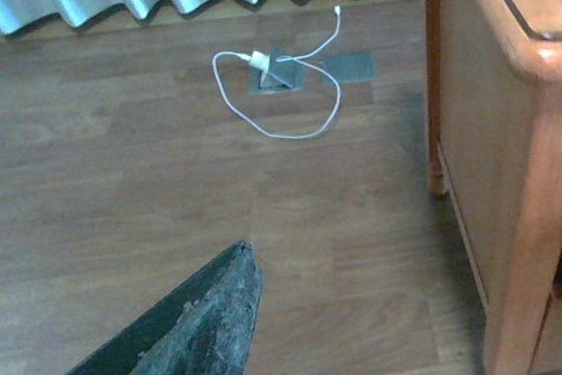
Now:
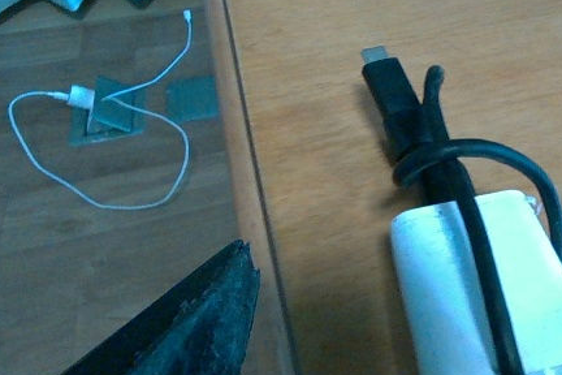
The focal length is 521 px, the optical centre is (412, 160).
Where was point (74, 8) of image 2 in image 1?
[254, 1]
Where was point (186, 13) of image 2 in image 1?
[336, 8]
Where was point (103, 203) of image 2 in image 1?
[272, 133]
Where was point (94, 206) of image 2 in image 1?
[265, 135]
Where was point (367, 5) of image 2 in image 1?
out of view
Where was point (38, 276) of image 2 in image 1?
[225, 176]
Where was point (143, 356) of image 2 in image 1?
on the gripper
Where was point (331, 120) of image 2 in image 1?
out of view
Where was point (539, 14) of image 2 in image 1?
out of view
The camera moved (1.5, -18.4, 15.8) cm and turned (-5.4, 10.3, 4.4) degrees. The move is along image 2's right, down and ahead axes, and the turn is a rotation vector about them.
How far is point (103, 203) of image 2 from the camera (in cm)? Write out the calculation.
In image 1: (272, 133)
Lens distortion: small
Without the rotation = (272, 133) rotated by (5.4, -10.3, -4.4) degrees = (160, 95)
Parallax in y = 95 - 203 = -108 px
Pixels from centre = 95 - 160 = -65 px
Depth = (focal length · move down - pixels from centre · move ahead) / parallax = (521 · (-18.4) - (-65) · 15.8) / (-108) = (-9586.4 - (-1027)) / (-108) = -8559.4 / (-108) = 79.3 cm
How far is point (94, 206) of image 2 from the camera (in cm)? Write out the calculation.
In image 1: (265, 135)
Lens distortion: small
Without the rotation = (265, 135) rotated by (5.4, -10.3, -4.4) degrees = (152, 98)
Parallax in y = 98 - 206 = -108 px
Pixels from centre = 98 - 160 = -62 px
Depth = (focal length · move down - pixels from centre · move ahead) / parallax = (521 · (-18.4) - (-62) · 15.8) / (-108) = (-9586.4 - (-979.6)) / (-108) = -8606.8 / (-108) = 79.7 cm
